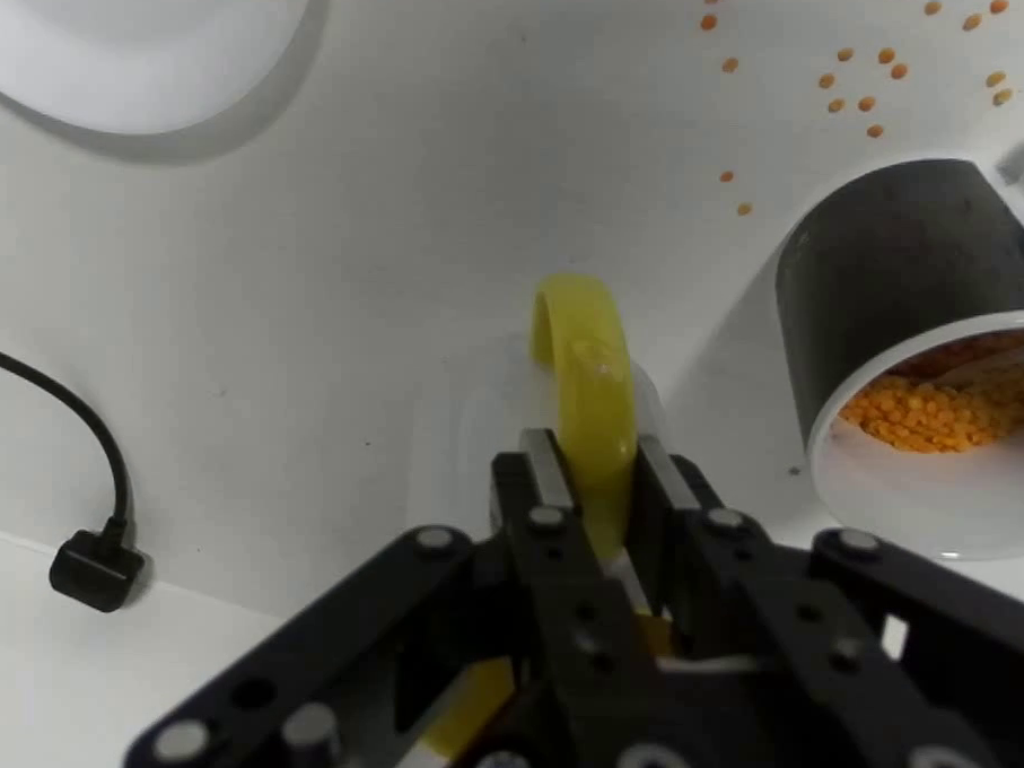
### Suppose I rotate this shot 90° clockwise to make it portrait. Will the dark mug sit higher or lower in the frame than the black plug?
Lower

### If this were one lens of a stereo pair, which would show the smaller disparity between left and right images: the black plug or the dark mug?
The black plug

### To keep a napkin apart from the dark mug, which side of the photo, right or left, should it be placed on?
Left

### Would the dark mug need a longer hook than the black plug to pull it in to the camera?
No

